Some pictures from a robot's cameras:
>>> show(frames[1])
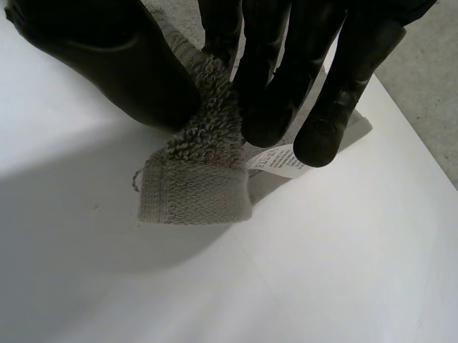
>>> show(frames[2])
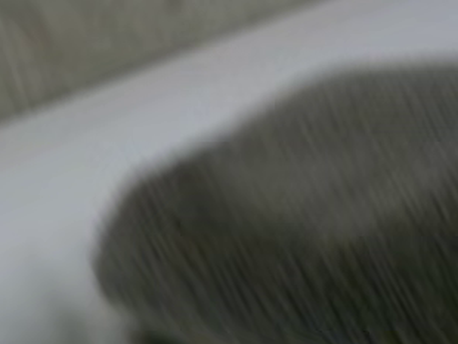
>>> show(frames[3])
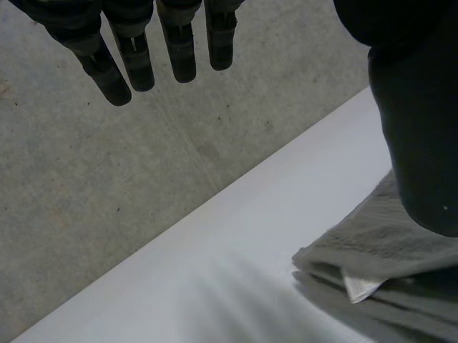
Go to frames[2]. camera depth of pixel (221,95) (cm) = 58.4
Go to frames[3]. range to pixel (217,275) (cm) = 39.8
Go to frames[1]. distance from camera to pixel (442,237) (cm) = 40.7
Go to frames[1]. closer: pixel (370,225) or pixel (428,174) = pixel (370,225)
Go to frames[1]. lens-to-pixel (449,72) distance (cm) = 50.7
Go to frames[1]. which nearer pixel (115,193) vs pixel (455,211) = pixel (115,193)
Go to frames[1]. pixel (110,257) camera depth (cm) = 14.3
